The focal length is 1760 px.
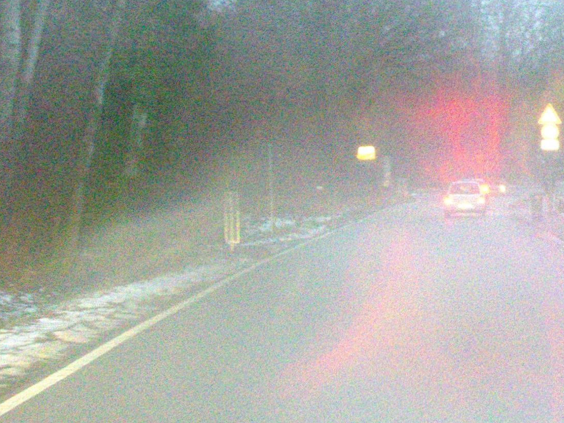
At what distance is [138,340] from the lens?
16.5 meters

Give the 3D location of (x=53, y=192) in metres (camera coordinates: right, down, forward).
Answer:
(-3.70, -0.30, 28.65)

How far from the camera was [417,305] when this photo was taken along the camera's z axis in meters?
21.6

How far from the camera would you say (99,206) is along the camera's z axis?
38.9 m

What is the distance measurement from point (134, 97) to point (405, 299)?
16.8 m

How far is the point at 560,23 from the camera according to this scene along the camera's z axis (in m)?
64.9

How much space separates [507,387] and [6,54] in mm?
19845

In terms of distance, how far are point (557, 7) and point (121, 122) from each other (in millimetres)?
30990

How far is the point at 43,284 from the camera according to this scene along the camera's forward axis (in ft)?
93.1

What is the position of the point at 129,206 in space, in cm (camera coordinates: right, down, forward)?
(-309, -9, 3580)

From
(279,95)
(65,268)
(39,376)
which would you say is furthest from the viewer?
(279,95)

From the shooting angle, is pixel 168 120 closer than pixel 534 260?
Yes

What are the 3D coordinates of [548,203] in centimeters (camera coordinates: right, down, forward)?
(988, -30, 6522)

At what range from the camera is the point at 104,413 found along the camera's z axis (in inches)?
455

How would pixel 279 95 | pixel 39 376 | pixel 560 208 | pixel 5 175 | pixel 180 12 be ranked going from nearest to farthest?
pixel 39 376, pixel 5 175, pixel 180 12, pixel 279 95, pixel 560 208

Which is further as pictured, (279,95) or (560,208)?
(560,208)

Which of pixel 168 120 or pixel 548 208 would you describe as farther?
pixel 548 208

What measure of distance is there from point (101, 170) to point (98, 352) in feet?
55.7

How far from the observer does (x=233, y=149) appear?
5778 centimetres

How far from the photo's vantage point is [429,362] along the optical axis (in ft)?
47.9

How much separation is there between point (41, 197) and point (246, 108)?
96.1ft

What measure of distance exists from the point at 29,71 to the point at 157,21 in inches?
175

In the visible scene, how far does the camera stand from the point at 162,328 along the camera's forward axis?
17892 millimetres
